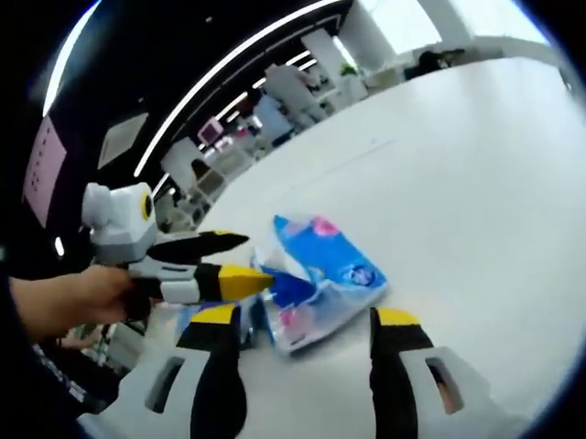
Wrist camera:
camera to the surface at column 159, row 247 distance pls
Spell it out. Seven inches.
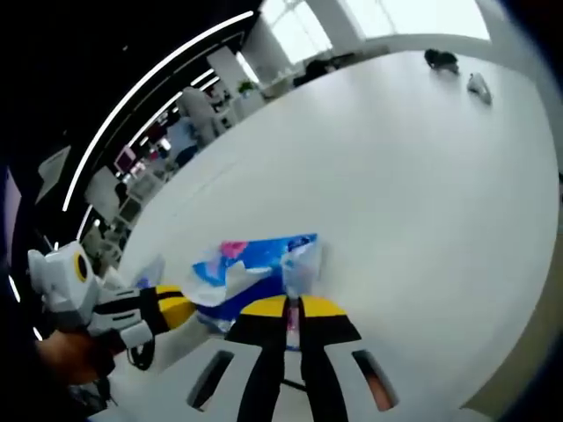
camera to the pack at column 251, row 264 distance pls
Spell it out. Six inches.
